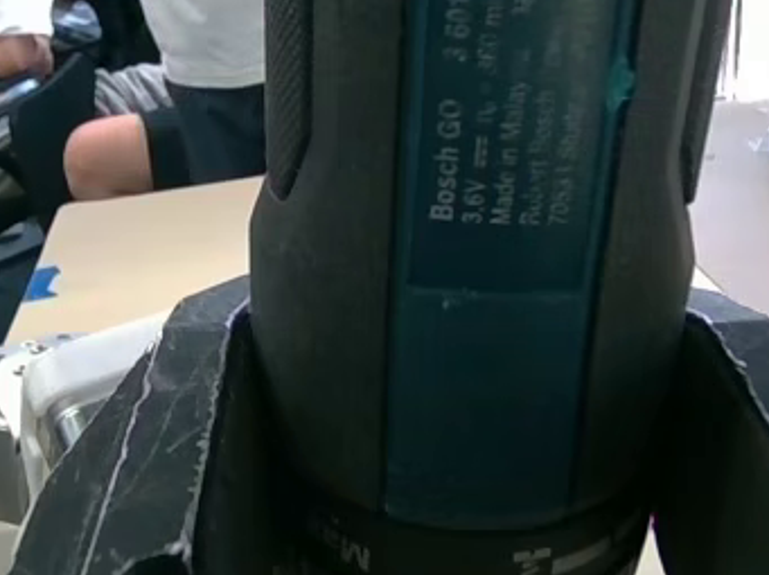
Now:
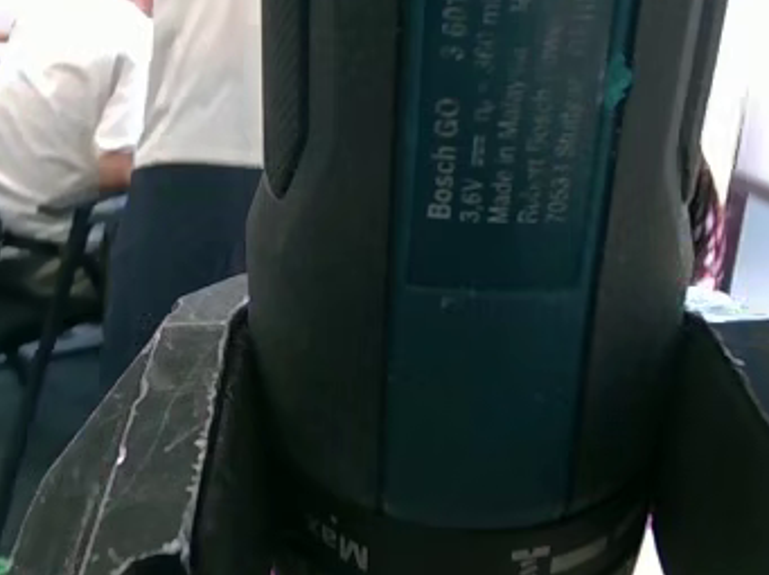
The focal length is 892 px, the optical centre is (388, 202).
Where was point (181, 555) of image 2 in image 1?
on the gripper
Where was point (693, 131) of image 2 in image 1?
on the gripper
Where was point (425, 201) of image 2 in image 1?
moved
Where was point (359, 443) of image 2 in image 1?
on the gripper
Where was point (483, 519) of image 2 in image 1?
on the gripper
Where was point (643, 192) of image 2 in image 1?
on the gripper
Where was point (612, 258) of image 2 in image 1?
on the gripper
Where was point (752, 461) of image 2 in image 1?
on the gripper
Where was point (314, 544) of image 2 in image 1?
on the gripper
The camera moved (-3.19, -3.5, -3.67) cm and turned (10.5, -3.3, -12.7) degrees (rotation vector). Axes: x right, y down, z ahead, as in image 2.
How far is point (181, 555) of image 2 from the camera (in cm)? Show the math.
Same point in image 1: it moves with the camera, so can't triangulate
Estimated depth ~ 5.7 cm
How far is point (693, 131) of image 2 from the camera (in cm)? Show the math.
Same point in image 1: it moves with the camera, so can't triangulate
Estimated depth ~ 6.5 cm
